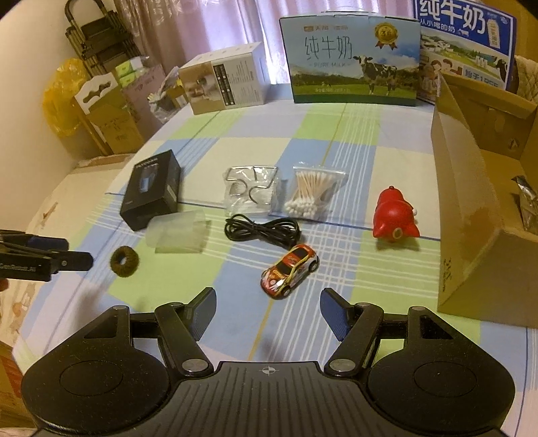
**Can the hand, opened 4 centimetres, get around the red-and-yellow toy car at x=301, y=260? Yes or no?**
Yes.

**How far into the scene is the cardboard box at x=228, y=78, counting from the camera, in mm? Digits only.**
475

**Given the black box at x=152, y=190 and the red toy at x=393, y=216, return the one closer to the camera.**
red toy

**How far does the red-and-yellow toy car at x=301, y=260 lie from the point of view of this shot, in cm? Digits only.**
24.6

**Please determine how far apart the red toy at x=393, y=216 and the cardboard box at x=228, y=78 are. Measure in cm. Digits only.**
45.6

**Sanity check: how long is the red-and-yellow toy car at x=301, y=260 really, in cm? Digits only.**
6.3

